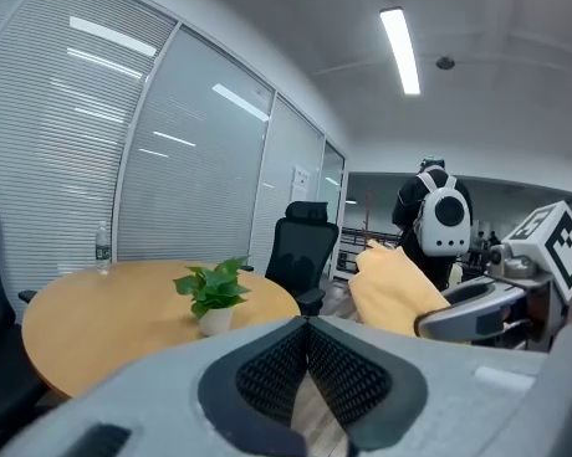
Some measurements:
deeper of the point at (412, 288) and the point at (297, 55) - the point at (297, 55)
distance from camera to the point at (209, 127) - 1.3 m
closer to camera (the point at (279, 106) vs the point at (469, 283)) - the point at (469, 283)
